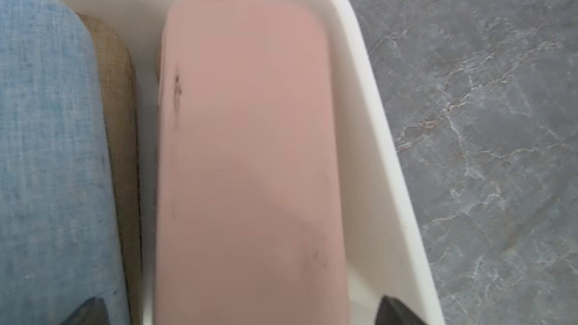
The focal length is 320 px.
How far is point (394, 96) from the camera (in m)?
0.22
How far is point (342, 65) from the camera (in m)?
0.14
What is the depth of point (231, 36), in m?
0.12
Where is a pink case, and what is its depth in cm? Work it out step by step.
Pixel: (251, 288)
Edges: (157, 201), (339, 201)
Span in the image = 339 - 157 = 182 px
Actual span ≈ 6.5 cm
Depth = focal length · actual span / span in the image = 320 · 6.5 / 182 = 11.4 cm
